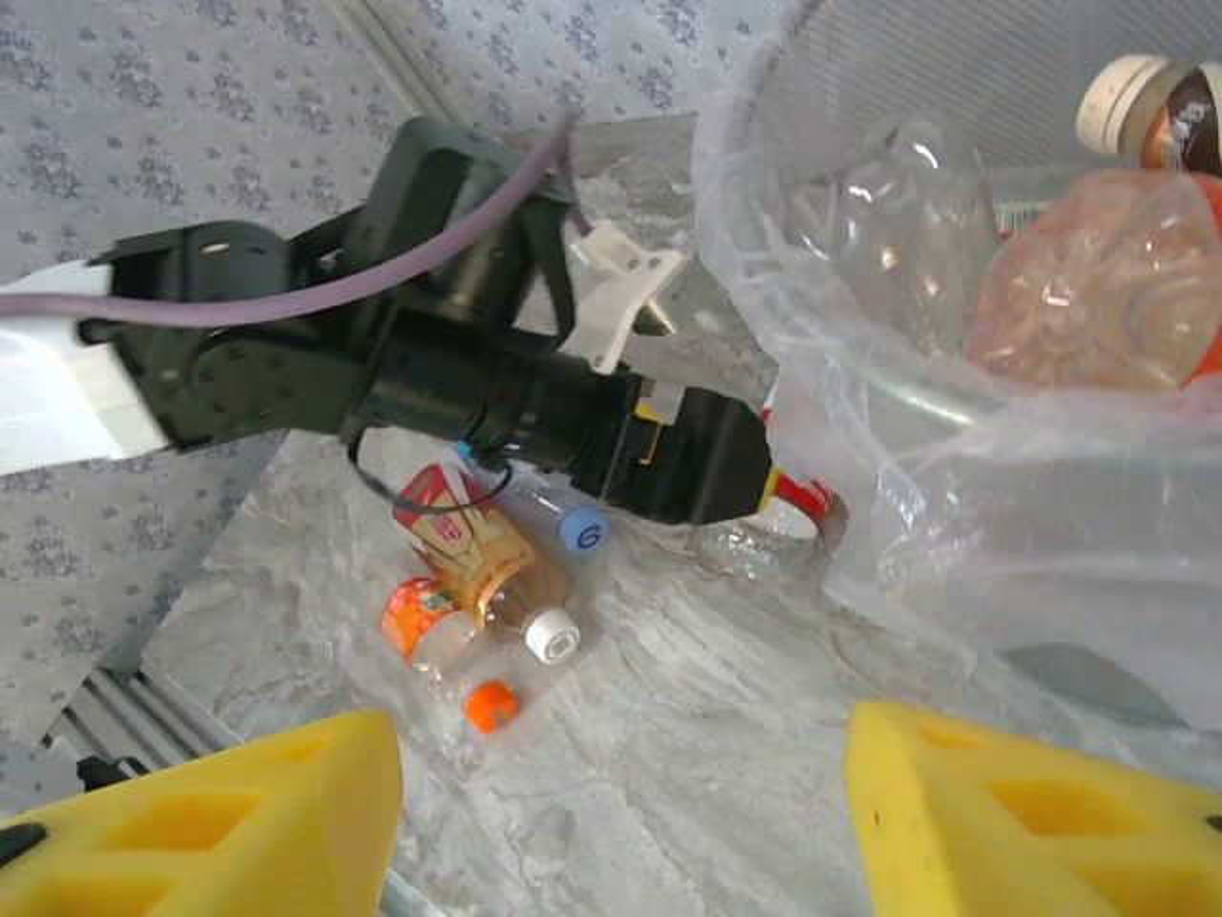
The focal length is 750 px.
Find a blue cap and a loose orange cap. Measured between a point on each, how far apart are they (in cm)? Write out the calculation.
Blue cap: at (579, 533), depth ≈ 49.1 cm
Loose orange cap: at (491, 705), depth ≈ 47.0 cm
Offset across the image ≈ 12.0 cm
Depth offset = 49.1 − 47.0 = 2.1 cm
Straight-line distance = √(offset across the image² + depth offset²) = √(12.0² + 2.1²) = 12.2 cm
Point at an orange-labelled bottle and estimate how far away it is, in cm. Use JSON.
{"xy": [411, 621], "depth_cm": 49.8}
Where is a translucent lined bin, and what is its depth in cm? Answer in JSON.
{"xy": [860, 411], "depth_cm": 14.7}
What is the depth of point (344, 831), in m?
0.077
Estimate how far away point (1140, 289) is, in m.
0.144
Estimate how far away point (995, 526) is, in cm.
13.1
